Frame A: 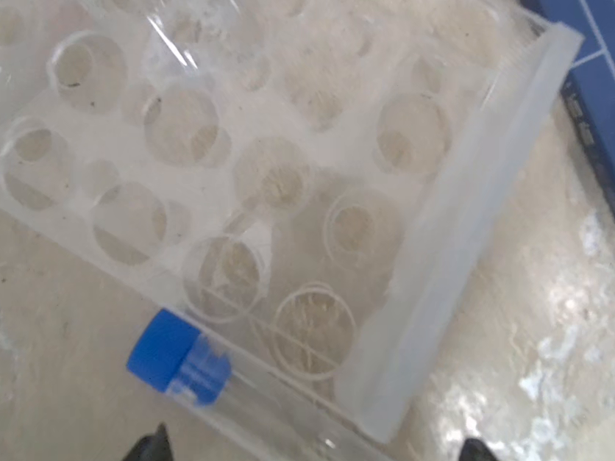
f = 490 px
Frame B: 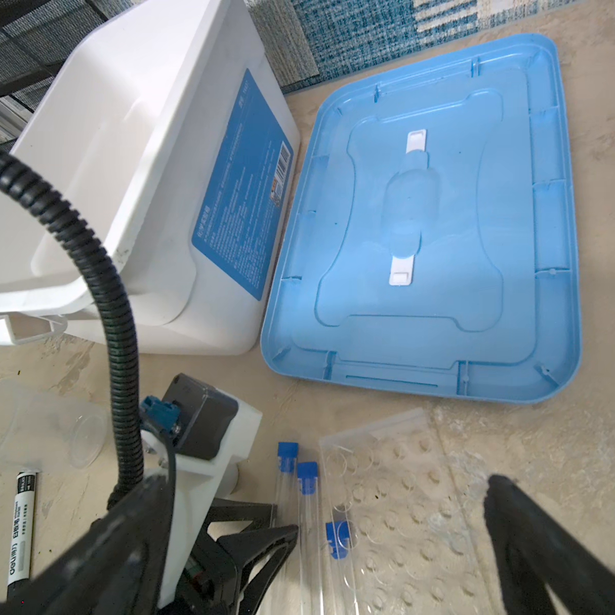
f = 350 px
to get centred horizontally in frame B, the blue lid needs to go left.
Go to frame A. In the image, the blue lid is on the left.
